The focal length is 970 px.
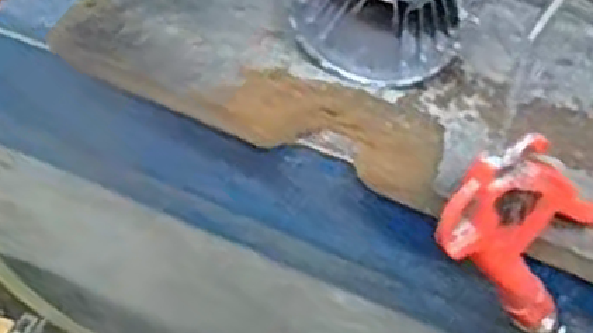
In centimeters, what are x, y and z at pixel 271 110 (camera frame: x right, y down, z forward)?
(-1.3, -2.9, 50.5)

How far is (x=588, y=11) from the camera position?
0.582 meters

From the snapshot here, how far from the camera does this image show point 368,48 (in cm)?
53.0

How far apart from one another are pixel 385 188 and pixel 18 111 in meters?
0.256

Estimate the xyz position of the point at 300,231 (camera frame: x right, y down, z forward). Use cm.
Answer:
(0.2, 3.8, 58.5)

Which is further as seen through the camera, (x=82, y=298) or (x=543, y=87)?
(x=82, y=298)

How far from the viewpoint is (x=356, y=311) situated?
62.7 centimetres

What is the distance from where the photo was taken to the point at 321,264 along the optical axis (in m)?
0.611

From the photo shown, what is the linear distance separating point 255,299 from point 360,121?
363 mm

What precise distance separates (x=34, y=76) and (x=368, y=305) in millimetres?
247

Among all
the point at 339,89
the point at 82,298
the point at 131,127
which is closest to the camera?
the point at 339,89

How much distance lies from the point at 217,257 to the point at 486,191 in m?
0.478

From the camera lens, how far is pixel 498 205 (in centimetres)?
39.8

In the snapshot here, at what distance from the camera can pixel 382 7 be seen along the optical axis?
55.0 centimetres

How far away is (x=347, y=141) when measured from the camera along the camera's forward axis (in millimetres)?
504

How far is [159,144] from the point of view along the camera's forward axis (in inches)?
22.94

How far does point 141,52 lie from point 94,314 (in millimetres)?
355

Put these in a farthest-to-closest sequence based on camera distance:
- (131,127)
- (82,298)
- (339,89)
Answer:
(82,298), (131,127), (339,89)

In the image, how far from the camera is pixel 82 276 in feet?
2.682

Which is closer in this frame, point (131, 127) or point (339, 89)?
point (339, 89)

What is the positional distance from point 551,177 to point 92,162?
32.9 cm

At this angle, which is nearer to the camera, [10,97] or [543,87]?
[543,87]

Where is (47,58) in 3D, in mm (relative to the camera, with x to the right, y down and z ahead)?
(-139, -60, 544)
